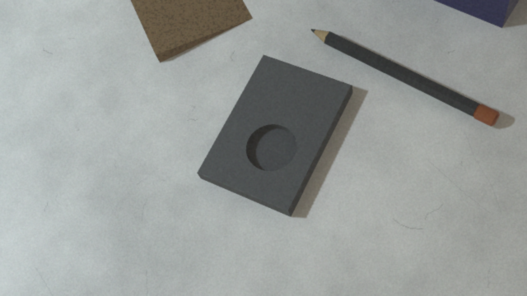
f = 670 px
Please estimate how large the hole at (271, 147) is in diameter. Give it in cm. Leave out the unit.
2.5

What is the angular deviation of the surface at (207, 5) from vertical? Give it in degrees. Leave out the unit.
82

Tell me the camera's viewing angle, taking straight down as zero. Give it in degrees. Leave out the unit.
27

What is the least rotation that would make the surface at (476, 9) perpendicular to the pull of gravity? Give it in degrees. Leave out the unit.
90

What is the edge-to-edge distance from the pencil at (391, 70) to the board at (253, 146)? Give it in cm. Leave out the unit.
1.6

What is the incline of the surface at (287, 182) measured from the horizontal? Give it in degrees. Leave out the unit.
0

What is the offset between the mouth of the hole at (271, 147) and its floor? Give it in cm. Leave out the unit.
0.5

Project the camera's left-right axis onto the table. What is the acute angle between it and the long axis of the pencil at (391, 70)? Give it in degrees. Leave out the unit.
36

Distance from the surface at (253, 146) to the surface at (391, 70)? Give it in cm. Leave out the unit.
8.0

